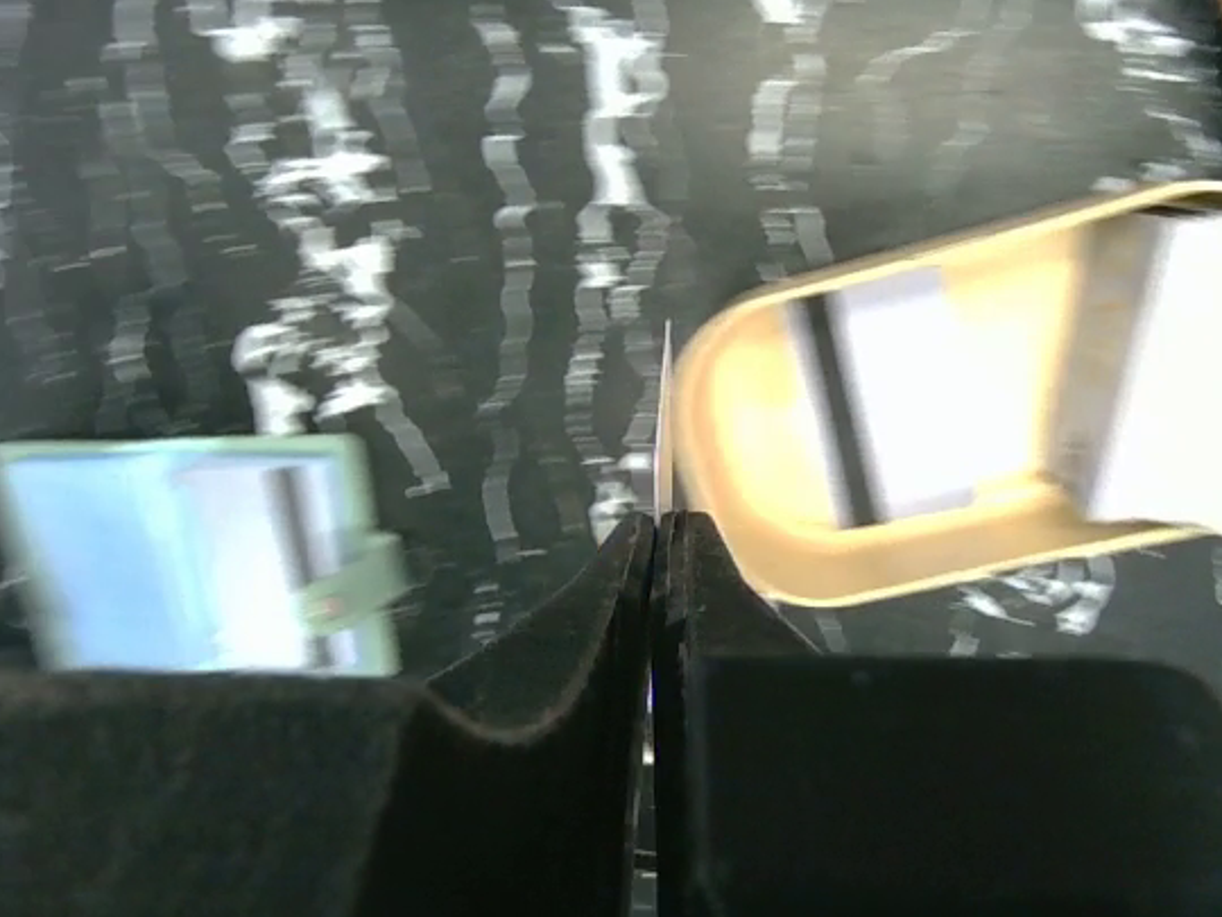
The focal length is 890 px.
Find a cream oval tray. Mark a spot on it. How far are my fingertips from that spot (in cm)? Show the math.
Where the fingertips would meet: at (659, 525), depth ≈ 14.9 cm
Cream oval tray: at (754, 451), depth ≈ 31.6 cm
Ahead = object depth − fingertip depth = 31.6 − 14.9 = 16.7 cm
Right of the fingertips ≈ 2.5 cm
Down from the fingertips ≈ -0.7 cm
Straight-line distance = √(ahead² + right² + down²) = √(16.7² + 2.5² + (-0.7)²) = 16.9 cm
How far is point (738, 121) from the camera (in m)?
0.289
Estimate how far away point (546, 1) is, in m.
0.286
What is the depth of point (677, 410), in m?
0.287
